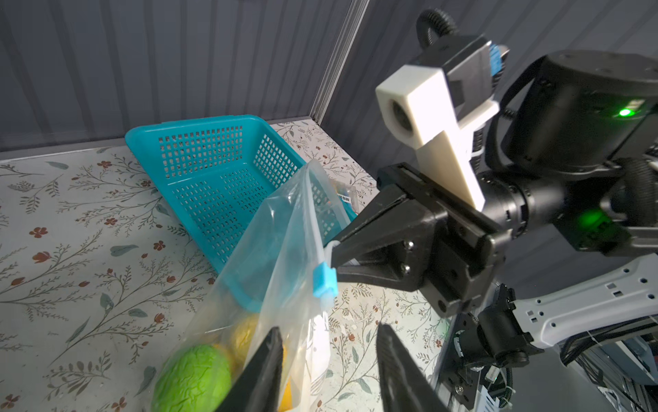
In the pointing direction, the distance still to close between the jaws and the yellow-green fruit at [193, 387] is 5.4 centimeters.
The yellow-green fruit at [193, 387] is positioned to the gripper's left.
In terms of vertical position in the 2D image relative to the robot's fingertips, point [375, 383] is further down.
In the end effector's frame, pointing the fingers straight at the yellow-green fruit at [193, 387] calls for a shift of 11.8 centimeters to the left and 13.5 centimeters down.
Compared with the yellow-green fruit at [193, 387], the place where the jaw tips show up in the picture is higher.
